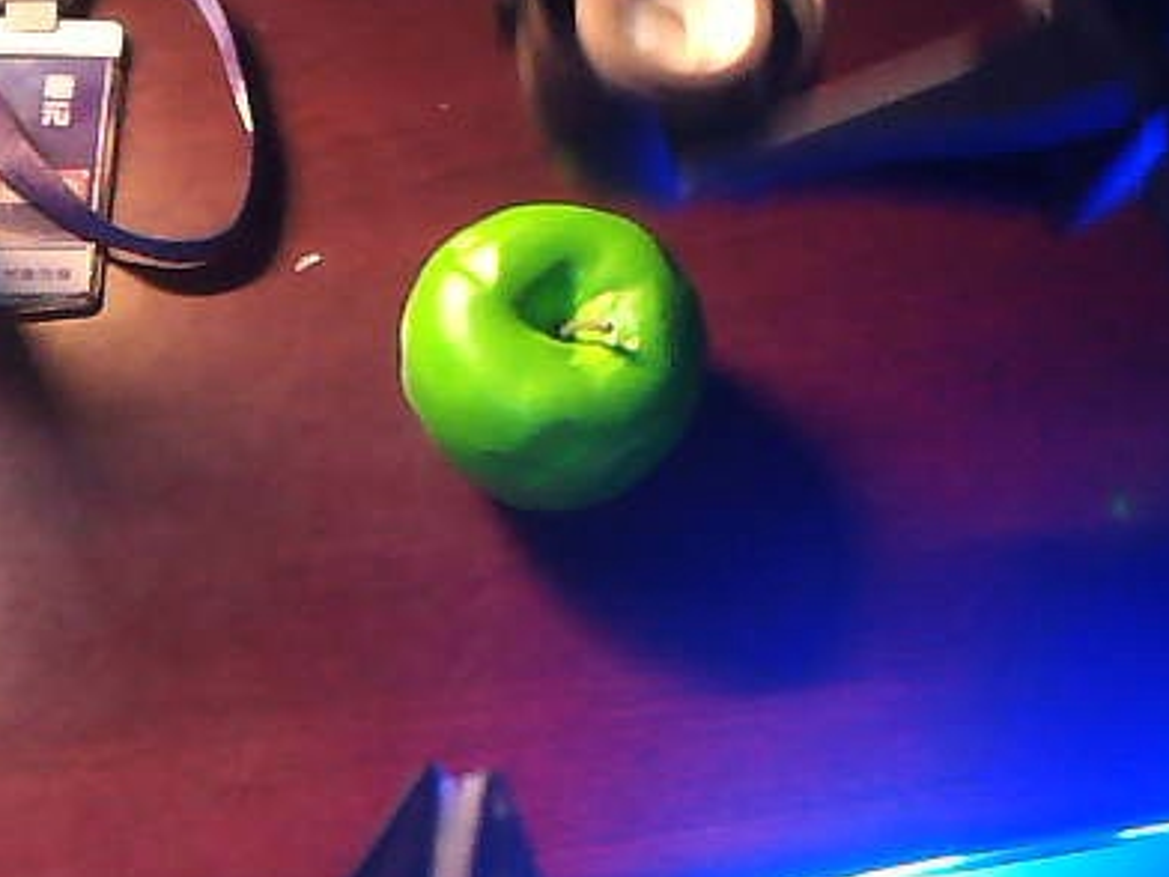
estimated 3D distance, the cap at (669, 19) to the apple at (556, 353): 96 mm
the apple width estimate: 77 mm
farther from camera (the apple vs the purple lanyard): the purple lanyard
